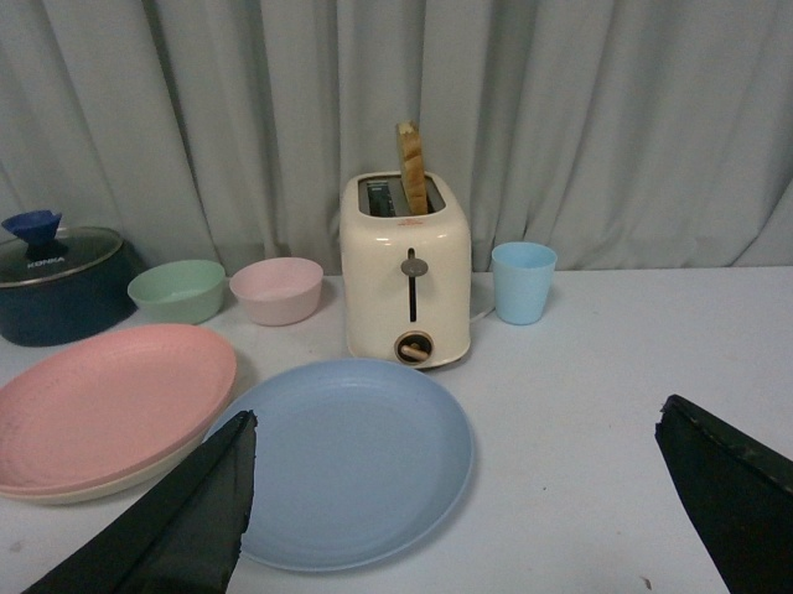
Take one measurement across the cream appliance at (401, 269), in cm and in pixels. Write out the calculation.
Physical size ≈ 12.4 cm
Opposite edges: (342, 269), (470, 269)
Apparent size = 470 - 342 = 128 px
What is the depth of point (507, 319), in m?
0.601
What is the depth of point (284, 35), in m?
0.522
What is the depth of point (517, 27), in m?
0.536
